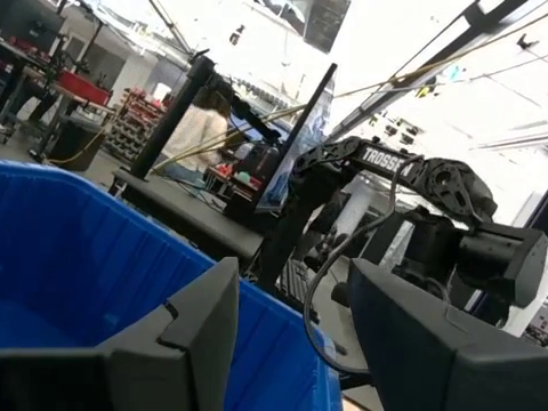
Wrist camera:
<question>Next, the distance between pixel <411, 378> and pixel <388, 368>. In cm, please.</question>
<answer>Just about 1.0 cm.</answer>
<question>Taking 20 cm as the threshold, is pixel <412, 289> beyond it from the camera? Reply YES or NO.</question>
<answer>NO</answer>
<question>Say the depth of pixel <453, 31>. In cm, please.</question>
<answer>About 213.4 cm.</answer>
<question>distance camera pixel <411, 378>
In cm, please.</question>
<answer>Its depth is about 7.1 cm.</answer>
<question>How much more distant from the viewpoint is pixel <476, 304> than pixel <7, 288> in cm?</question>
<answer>11.9 cm.</answer>
